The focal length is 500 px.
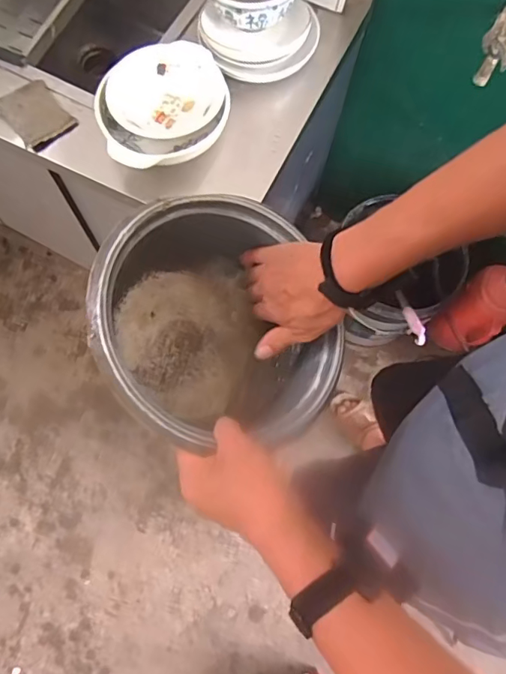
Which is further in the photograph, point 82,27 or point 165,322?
point 82,27

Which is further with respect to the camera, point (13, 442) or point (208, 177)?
point (13, 442)

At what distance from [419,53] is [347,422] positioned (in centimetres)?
91.3

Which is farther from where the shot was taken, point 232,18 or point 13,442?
point 13,442

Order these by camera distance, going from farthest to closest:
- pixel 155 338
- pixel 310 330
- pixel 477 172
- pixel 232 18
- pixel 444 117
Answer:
pixel 444 117 → pixel 232 18 → pixel 155 338 → pixel 310 330 → pixel 477 172

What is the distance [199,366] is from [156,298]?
10.1cm

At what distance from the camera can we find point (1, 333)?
1480mm

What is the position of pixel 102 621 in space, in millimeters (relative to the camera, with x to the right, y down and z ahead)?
(-388, 727, 1282)

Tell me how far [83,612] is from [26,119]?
3.876 ft

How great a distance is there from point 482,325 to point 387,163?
0.468 m

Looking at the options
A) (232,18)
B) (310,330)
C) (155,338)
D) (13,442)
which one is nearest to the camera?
(310,330)

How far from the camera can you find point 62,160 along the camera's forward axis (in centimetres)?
77.1

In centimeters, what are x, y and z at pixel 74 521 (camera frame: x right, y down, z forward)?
(-48.9, 50.1, 135.5)

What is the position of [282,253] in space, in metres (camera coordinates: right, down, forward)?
(0.031, -0.092, 0.547)

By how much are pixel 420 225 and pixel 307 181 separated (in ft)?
2.292

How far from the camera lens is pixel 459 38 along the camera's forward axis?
90.8 centimetres

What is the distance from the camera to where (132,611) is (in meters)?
1.299

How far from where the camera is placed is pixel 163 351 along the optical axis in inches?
23.97

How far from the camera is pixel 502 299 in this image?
1.216m

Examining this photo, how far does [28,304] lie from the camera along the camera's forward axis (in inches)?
59.43

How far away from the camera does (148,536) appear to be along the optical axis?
1352 millimetres

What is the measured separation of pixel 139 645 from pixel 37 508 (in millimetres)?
442

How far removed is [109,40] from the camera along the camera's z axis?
3.689ft
